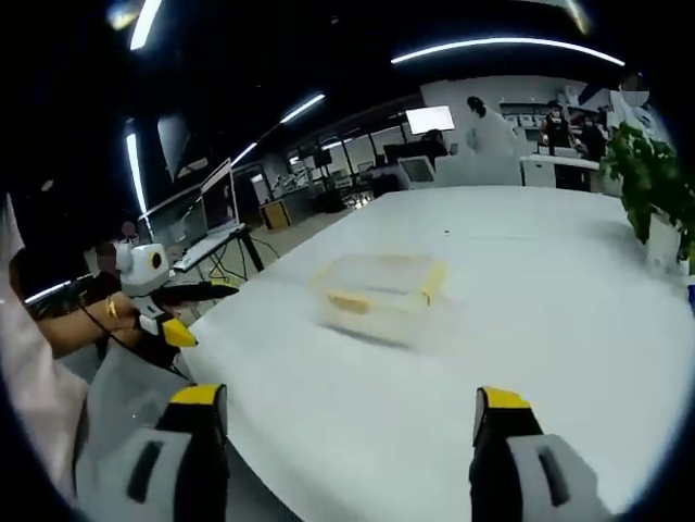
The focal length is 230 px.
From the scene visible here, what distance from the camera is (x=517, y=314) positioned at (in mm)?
242

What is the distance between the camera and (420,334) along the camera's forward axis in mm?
281

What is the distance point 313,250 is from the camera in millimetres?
709

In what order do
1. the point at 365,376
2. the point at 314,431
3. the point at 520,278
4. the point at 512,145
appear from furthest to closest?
the point at 512,145, the point at 520,278, the point at 365,376, the point at 314,431

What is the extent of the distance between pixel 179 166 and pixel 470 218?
574.5cm

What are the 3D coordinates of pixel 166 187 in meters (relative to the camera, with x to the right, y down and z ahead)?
(-4.413, -2.182, 3.892)

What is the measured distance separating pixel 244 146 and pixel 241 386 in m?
5.937

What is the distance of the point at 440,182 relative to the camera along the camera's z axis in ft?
3.402

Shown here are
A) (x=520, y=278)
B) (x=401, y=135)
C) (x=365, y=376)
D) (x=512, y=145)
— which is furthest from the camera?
(x=401, y=135)

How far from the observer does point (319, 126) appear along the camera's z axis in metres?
4.502

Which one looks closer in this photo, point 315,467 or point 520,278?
point 315,467

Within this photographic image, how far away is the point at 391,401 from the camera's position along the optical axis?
21.0cm

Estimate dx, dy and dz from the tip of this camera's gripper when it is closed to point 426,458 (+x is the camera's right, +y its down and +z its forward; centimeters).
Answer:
(5.6, 10.2, 1.7)

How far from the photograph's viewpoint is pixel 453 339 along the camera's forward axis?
0.833 feet

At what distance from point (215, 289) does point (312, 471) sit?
0.288 meters

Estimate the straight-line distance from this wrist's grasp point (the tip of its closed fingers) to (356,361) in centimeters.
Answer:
15.6

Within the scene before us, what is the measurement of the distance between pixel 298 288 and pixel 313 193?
4.898 meters

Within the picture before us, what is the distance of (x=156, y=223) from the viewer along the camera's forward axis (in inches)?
151.78

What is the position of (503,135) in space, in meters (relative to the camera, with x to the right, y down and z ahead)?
(1.449, -1.337, 1.464)

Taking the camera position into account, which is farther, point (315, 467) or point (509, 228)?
point (509, 228)

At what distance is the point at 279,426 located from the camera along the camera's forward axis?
8.39 inches

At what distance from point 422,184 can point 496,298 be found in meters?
2.277

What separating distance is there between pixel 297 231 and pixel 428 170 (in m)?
2.843

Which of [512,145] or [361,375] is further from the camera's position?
[512,145]

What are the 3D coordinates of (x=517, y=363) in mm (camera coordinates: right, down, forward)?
(184, 94, 187)

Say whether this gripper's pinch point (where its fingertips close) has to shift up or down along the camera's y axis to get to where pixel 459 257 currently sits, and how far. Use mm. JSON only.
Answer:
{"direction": "up", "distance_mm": 95}

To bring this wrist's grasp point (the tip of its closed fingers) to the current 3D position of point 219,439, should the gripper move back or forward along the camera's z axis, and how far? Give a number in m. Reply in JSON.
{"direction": "back", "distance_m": 0.066}
